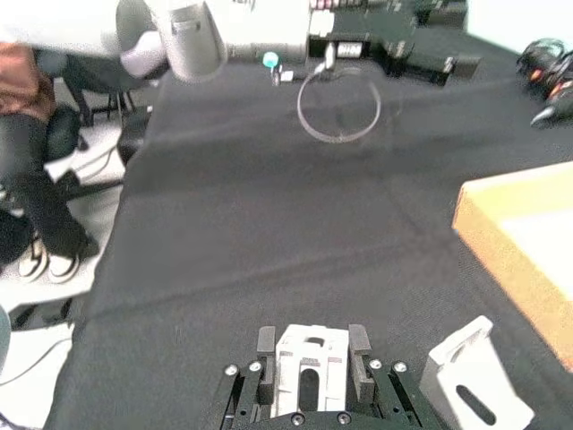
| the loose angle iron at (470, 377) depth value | 181 mm |
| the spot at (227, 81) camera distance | 585 mm |
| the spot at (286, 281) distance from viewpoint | 255 mm |
